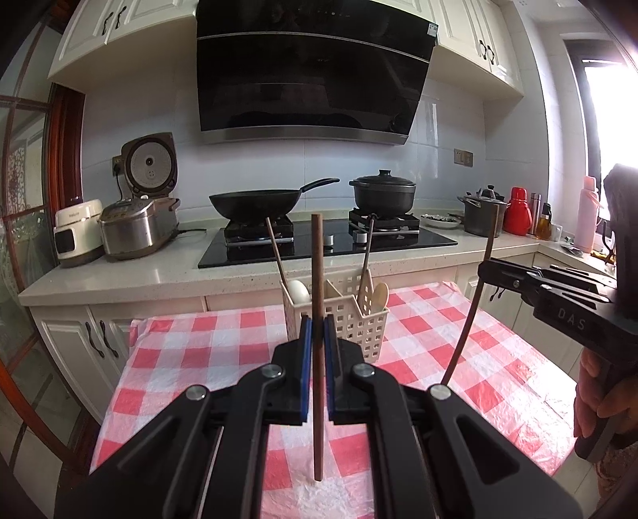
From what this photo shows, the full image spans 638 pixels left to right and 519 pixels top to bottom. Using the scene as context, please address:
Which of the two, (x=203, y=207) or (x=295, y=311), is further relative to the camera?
(x=203, y=207)

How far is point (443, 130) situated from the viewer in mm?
1145

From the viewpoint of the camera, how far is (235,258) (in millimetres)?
617

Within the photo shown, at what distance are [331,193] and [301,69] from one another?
1.944ft

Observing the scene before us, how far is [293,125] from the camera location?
87.7 cm

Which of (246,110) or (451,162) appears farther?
(451,162)

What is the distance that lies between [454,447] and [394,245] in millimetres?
706

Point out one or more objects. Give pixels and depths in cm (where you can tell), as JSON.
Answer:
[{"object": "steel pot", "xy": [483, 216], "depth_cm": 83.6}, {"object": "white perforated utensil basket", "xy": [355, 319], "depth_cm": 34.2}, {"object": "wok", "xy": [255, 204], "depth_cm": 66.9}, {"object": "black pot", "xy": [383, 196], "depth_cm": 79.1}, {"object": "brown wooden chopstick", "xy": [317, 280]}, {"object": "kitchen counter", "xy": [120, 276], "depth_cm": 52.1}]

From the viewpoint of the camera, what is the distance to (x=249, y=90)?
2.356 feet

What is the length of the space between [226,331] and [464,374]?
474 millimetres

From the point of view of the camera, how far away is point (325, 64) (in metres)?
0.694

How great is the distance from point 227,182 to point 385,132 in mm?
742

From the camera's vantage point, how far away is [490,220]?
823 millimetres

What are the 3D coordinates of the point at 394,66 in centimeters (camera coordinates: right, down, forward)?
(30.6, -78.7, 72.2)

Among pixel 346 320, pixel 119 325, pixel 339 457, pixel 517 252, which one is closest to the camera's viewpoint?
pixel 339 457

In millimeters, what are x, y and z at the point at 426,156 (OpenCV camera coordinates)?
(603, -589, 1179)

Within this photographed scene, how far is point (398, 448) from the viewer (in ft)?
0.148

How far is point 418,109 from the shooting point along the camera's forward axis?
107.5 centimetres
